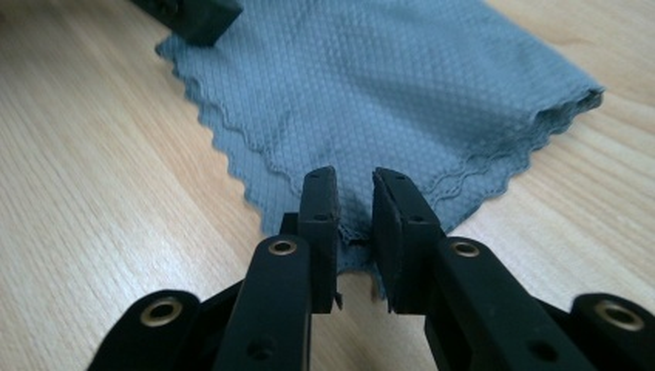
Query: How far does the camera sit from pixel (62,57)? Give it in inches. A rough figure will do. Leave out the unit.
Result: 6
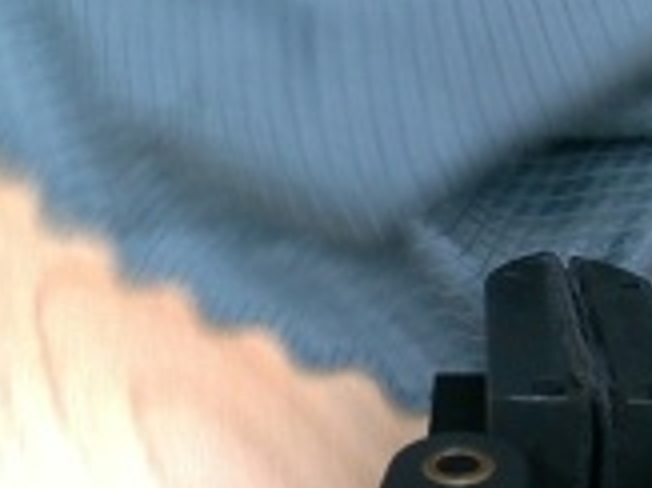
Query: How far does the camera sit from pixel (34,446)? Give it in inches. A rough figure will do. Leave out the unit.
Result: 5
